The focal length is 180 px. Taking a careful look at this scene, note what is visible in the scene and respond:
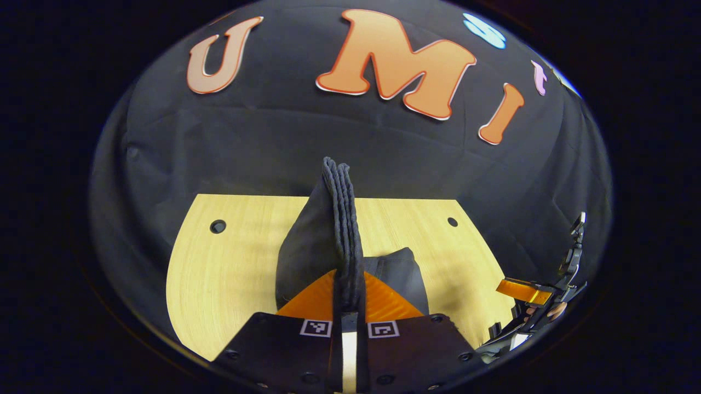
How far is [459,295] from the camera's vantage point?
0.359 metres

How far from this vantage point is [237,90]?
0.264 m

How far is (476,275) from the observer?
41.4cm

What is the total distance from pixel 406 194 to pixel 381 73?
18.86 inches

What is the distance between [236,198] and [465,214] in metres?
0.896

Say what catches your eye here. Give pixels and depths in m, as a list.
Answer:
- wooden table (230, 262): 0.335 m
- dark jeans (402, 273): 0.357 m
- cuffs (339, 219): 0.146 m

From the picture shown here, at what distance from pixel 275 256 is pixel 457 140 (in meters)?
0.648

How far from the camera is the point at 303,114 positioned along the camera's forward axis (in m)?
0.360

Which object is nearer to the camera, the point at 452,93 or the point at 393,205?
the point at 452,93

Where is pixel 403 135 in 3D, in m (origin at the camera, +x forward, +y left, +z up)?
(0.432, -0.146, 0.203)

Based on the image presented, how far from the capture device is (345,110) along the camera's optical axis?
0.364m

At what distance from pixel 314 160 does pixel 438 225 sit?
481 mm

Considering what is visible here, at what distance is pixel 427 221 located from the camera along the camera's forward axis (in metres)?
0.561

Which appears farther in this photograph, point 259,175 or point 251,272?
point 259,175

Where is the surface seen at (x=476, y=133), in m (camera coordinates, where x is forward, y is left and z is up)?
(0.428, -0.421, 0.256)

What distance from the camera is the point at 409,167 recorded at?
1.735ft

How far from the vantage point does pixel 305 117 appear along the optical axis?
0.367 metres

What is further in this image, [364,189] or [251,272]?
[364,189]
